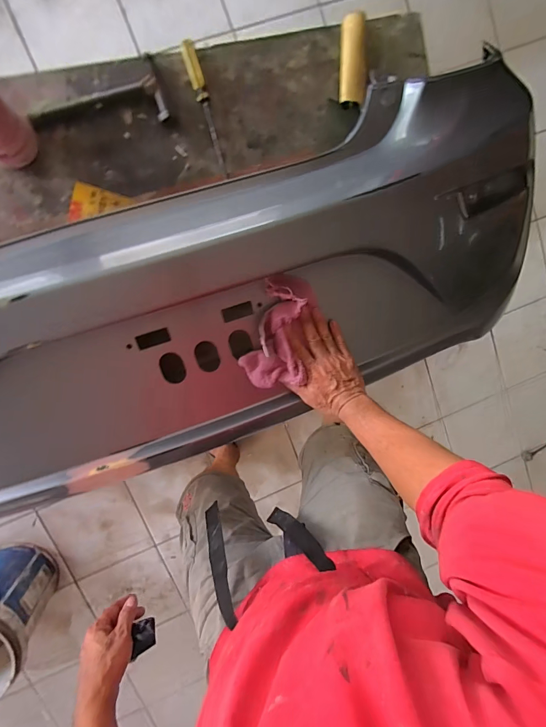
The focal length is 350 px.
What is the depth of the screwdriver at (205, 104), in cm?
56.9
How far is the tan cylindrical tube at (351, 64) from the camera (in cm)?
58.9
